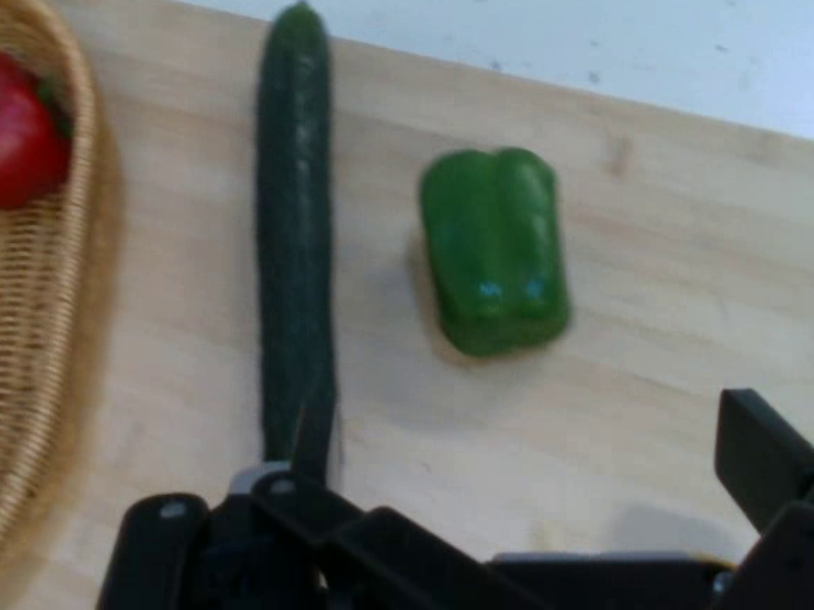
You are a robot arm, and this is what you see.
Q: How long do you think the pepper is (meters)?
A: 0.089 m
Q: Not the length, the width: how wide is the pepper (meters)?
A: 0.055 m
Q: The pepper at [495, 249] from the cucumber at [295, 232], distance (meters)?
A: 0.099 m
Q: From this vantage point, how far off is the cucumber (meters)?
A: 0.400 m
